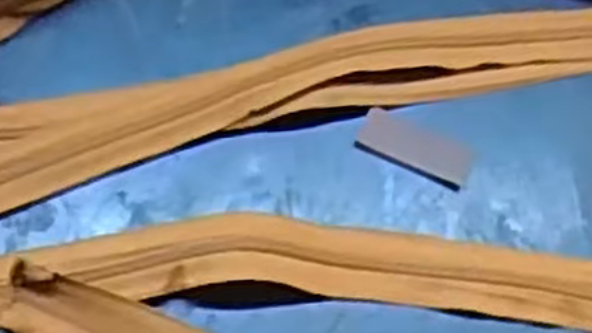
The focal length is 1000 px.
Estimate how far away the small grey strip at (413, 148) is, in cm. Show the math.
Endpoints: (360, 126), (469, 173)
Physical span ≈ 5.1 cm
Span in the image = √((469 - 360)² + (173 - 126)²) = 119 px
Depth = focal length · physical span / span in the image = 1000 · 5.1 / 119 = 42.9 cm
